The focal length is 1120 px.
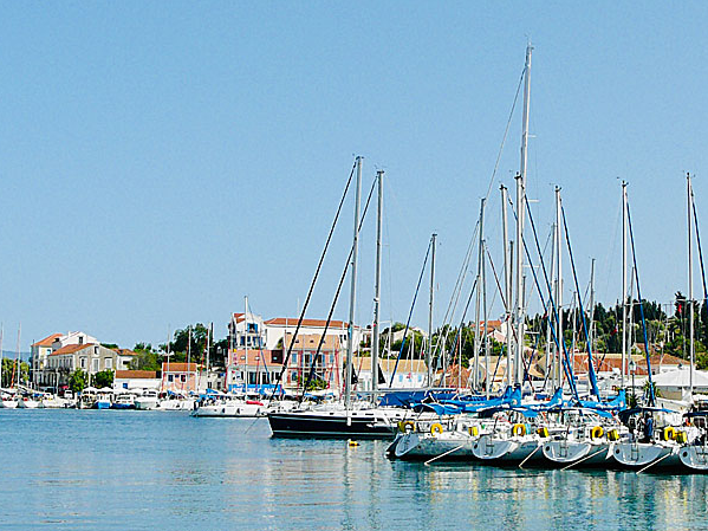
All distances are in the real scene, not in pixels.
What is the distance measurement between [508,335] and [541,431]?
6158 millimetres

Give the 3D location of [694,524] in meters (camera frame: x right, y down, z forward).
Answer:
(8.87, 6.75, 28.77)

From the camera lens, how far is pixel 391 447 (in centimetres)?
5061

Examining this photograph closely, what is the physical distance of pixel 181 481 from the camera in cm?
4130

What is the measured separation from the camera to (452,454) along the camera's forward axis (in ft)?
160

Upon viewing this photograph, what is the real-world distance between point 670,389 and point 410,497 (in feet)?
99.6

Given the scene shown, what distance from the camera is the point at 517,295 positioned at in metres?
52.5

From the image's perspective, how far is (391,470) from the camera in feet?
148

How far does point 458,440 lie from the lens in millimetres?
48945

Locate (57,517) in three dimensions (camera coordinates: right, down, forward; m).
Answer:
(-7.89, 6.70, 29.87)

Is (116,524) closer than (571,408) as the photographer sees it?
Yes

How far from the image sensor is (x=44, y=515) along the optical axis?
30452 millimetres

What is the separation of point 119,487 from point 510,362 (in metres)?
21.9

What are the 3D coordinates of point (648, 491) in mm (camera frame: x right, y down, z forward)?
(9653, 7405, 36283)

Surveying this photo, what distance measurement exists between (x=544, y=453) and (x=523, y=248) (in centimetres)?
1085

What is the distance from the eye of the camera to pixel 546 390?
2581 inches

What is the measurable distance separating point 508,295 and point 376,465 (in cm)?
1114

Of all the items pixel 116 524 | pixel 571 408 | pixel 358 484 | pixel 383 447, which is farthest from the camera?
pixel 383 447

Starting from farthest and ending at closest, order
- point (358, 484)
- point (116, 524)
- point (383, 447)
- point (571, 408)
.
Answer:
point (383, 447) → point (571, 408) → point (358, 484) → point (116, 524)

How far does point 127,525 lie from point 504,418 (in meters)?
27.0

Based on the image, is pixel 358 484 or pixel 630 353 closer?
pixel 358 484

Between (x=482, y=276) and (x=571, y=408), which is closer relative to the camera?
(x=571, y=408)

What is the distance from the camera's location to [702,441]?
4210cm
